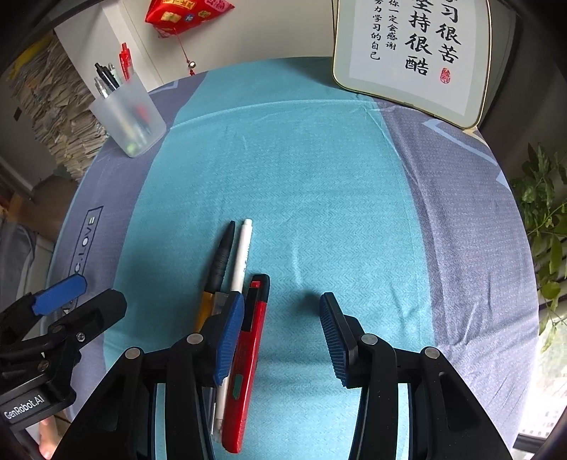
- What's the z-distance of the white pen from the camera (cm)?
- 14.1 cm
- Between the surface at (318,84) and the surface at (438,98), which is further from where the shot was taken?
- The surface at (318,84)
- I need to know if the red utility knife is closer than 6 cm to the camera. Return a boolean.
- False
